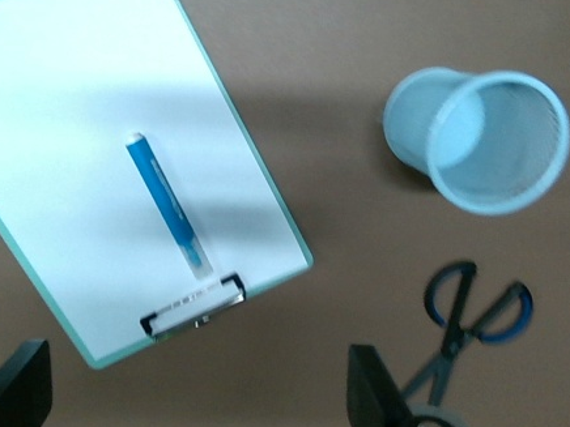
In this wrist-cam shot, is the scissors at [454, 337] on the left or the right side of the fingers? Answer: Hmm, right.
Tell me whether the jaws would still fall short of the scissors at [454, 337] once pushed 10 cm along their axis. Write 1 for yes and 0 for no. Answer: 1
